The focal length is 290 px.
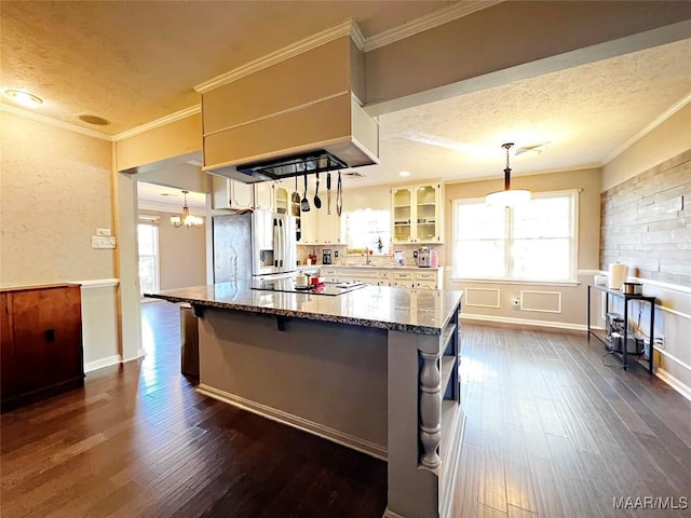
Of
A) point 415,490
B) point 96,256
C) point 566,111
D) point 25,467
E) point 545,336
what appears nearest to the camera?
point 415,490

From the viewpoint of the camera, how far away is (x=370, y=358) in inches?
70.2

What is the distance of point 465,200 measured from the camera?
4996 mm

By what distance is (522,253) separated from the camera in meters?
4.73

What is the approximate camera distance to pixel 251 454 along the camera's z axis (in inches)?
70.5

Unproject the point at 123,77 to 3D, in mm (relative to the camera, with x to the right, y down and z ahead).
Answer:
(-1562, -1281, 2043)

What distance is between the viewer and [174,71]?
199 centimetres

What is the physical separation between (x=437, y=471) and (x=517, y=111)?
2800 mm

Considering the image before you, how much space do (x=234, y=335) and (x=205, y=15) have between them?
2.07 meters

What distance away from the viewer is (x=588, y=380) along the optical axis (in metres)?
2.73

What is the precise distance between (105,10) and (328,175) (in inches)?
57.5

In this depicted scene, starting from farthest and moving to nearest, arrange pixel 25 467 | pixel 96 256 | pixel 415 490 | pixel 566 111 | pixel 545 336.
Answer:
pixel 545 336
pixel 96 256
pixel 566 111
pixel 25 467
pixel 415 490

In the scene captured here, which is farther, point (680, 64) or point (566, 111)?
point (566, 111)

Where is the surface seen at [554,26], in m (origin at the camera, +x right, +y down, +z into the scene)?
(0.95, -1.06, 1.32)

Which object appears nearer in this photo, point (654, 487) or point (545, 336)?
point (654, 487)

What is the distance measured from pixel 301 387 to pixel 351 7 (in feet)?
7.50

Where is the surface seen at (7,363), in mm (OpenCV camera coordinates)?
(-2718, 836, 2330)

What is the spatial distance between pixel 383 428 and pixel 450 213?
417 centimetres

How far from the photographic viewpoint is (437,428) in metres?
1.31

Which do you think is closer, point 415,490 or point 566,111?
point 415,490

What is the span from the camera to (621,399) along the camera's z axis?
7.81 ft

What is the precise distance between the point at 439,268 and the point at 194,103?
4015mm

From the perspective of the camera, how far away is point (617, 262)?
3709mm
